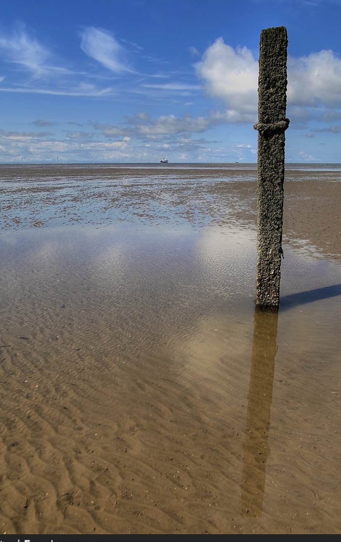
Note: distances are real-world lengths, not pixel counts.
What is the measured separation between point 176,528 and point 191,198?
2561cm

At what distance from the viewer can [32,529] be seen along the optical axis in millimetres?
3244

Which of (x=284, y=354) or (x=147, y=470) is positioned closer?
(x=147, y=470)

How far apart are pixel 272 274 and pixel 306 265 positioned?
12.2 feet

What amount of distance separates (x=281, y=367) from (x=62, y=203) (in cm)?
2159

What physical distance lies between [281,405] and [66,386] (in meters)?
2.92

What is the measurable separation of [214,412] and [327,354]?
2407 mm

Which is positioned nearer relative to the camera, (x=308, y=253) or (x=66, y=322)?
(x=66, y=322)

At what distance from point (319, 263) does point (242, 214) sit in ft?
31.2

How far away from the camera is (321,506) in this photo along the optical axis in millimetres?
3415

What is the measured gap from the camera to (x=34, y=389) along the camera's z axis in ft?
16.9

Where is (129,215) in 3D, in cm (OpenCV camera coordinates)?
(-221, -298, 2019)

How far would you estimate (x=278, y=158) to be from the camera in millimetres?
7157

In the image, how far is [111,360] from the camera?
19.2ft

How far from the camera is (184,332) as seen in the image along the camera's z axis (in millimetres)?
6849

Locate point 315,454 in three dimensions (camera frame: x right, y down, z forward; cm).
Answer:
(156, 197, 401)

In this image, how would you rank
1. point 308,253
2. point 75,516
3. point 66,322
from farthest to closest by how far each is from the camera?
point 308,253
point 66,322
point 75,516

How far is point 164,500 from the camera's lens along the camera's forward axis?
3510 mm

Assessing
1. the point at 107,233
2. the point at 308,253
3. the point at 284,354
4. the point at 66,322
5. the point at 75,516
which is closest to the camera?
the point at 75,516

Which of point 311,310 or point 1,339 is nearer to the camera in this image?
point 1,339

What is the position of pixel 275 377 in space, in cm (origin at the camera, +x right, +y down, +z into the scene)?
(153, 156, 546)

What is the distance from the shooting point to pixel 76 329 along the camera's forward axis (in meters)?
6.95

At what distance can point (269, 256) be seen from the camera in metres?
7.58
